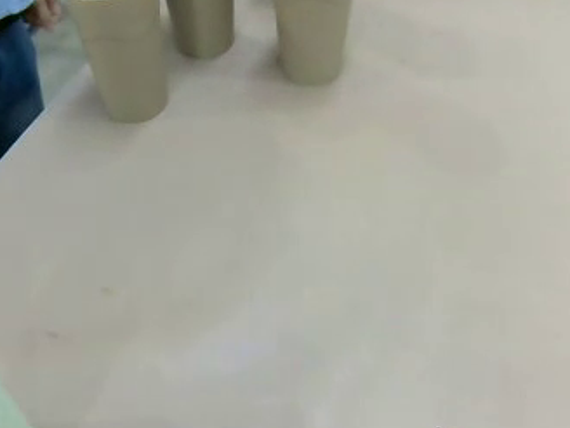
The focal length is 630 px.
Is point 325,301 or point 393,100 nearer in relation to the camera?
point 325,301

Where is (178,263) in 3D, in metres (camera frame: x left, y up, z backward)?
(0.090, -0.041, -0.525)

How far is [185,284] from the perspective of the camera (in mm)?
512

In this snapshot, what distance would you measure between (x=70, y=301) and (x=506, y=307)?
0.365m

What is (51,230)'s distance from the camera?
54.2cm

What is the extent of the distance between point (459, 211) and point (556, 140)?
0.537 ft

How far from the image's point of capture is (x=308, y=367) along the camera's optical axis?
46.9 centimetres

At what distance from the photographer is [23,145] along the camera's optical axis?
0.609 meters

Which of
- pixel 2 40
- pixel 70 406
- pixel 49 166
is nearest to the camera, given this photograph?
pixel 70 406

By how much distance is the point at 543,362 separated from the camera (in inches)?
18.70

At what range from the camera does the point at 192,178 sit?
582mm

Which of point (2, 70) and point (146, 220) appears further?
point (2, 70)

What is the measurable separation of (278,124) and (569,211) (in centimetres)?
29.8

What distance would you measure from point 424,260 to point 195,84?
308 millimetres

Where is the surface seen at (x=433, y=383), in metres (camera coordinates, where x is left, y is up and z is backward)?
(-0.116, -0.127, -0.464)

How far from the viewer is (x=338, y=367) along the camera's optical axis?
470 millimetres

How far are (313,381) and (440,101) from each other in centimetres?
34.3

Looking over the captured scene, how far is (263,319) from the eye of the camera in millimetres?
494

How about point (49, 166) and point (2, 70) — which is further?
point (2, 70)

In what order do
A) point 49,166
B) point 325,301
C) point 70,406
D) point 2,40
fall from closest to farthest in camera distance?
point 70,406
point 325,301
point 49,166
point 2,40

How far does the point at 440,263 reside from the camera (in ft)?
1.740

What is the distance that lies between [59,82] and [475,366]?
1.814 metres

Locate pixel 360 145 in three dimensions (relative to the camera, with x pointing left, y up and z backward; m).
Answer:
(-0.074, 0.067, -0.613)
